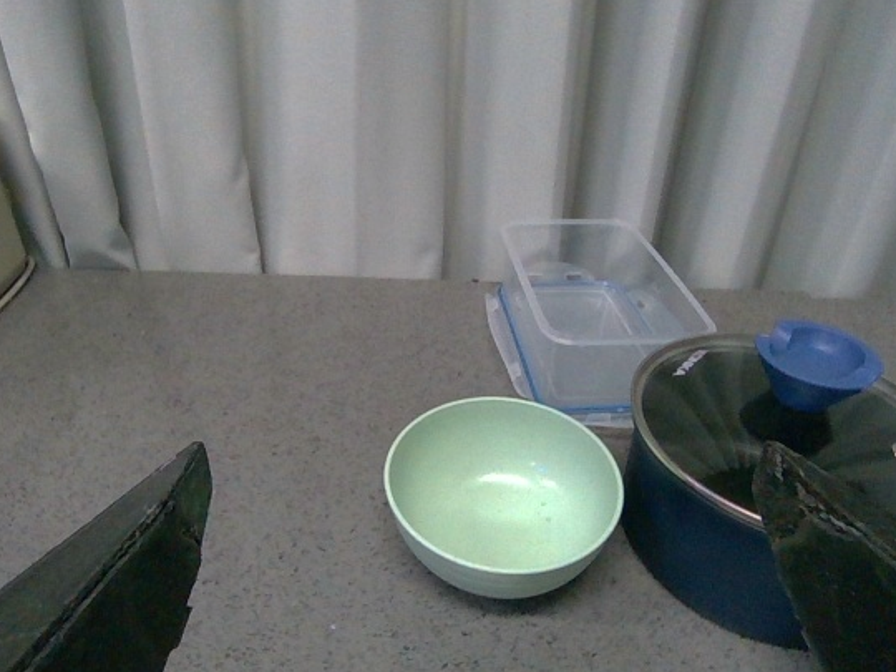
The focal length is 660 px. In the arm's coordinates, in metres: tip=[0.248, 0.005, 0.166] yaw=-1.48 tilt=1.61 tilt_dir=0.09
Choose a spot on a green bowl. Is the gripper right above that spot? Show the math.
Green bowl: pixel (503, 491)
Spot straight below the gripper: below the picture
Offset right in the picture ~ 0.045 m
Offset up in the picture ~ 0.255 m
Picture right, in the arm's axes = (cos(yaw), sin(yaw)) = (cos(-1.48), sin(-1.48)) = (0.091, -0.996)
Picture up, in the arm's axes = (-sin(yaw), cos(yaw)) = (0.996, 0.091)
Move = offset right * picture right + offset up * picture up = 0.045 * (0.091, -0.996) + 0.255 * (0.996, 0.091) = (0.258, -0.022) m
Goal = tip + move = (0.248, 0.005) + (0.258, -0.022) = (0.506, -0.017) m
Length of the move = sqrt(0.258**2 + (-0.022)**2) = 0.259 m
Lined up (within 0.02 m)? 0.259 >= 0.02, so no
